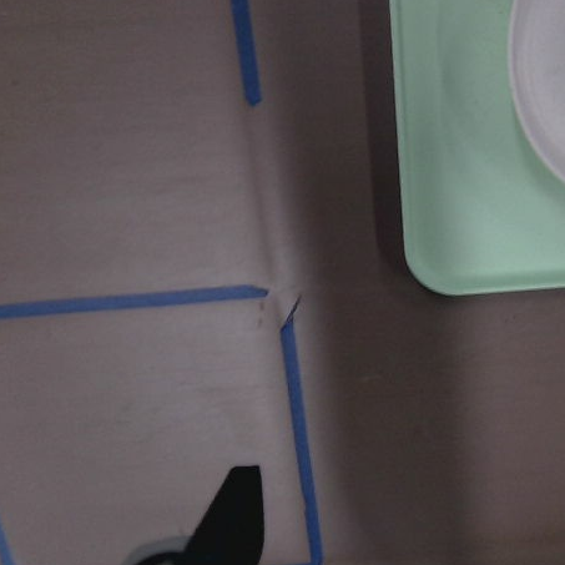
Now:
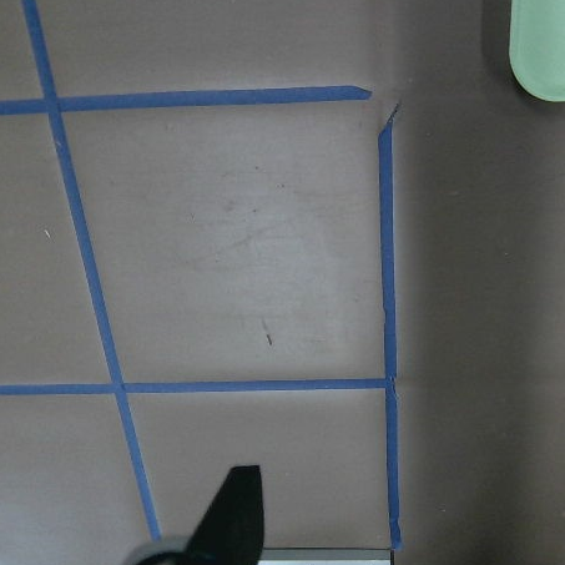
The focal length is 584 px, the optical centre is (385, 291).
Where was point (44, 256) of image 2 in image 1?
out of view
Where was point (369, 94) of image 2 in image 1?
[266, 292]
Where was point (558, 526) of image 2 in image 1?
out of view
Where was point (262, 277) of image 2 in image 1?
[167, 473]
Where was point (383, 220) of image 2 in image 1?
[292, 410]
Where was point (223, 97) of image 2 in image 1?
[112, 303]
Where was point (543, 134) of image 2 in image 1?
[449, 320]
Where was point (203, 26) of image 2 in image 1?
[85, 237]
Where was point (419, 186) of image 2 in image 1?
[327, 376]
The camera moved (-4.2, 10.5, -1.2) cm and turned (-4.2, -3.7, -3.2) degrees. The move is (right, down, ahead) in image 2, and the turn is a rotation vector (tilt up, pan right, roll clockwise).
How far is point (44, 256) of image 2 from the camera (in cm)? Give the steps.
Same point in image 1: out of view, so can't triangulate
Depth by eye ~ 45.8 cm
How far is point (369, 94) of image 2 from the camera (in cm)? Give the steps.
Same point in image 1: (266, 292)
Lens distortion: small
With the camera's turn undone = (266, 292) rotated by (4.2, 3.7, 3.2) degrees = (306, 244)
Disparity in y = 244 - 94 = 150 px
Pixels from centre = 244 - 291 = -47 px
Depth = (focal length * move down - pixels from centre * move ahead) / disparity = (584 * 10.5 - (-47) * (-1.2)) / 150 = (6132 - 56.4) / 150 = 6075.6 / 150 = 40.5 cm
